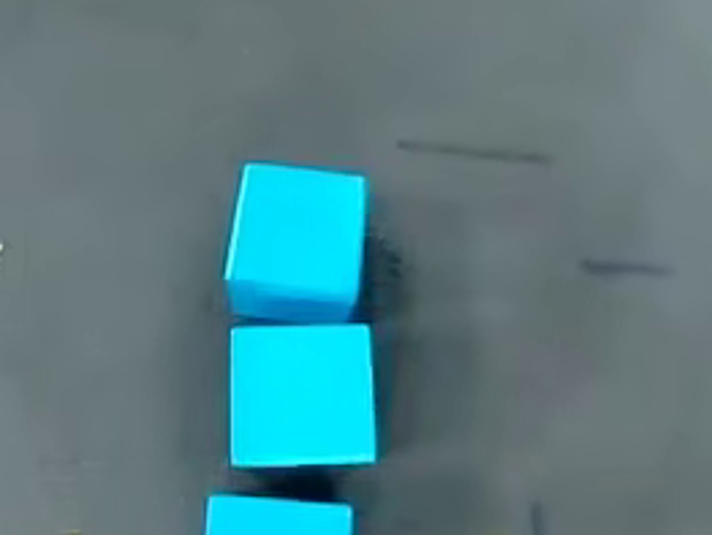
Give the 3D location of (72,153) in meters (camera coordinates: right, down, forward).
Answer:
(-0.088, -0.039, 0.164)

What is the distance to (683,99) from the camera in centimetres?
20.3

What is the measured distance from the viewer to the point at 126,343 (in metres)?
0.144

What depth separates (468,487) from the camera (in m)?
0.141

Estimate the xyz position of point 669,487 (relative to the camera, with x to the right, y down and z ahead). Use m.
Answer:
(0.097, 0.062, 0.146)

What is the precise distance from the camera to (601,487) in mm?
144

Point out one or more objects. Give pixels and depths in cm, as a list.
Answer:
- blue cubes [294,397]: 11.6 cm

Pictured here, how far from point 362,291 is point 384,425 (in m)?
0.037

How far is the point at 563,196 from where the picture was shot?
0.176 metres

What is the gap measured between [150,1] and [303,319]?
14.1cm

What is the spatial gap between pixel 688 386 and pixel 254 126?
15.9cm

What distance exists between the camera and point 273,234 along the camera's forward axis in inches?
5.10

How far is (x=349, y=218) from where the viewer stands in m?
0.133

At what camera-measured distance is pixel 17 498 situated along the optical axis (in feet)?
0.410

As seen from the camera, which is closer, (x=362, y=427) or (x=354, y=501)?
(x=362, y=427)

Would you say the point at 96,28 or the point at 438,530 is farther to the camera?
the point at 96,28

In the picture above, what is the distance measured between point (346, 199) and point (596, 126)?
4.33 inches

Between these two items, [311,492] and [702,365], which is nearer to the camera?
[311,492]
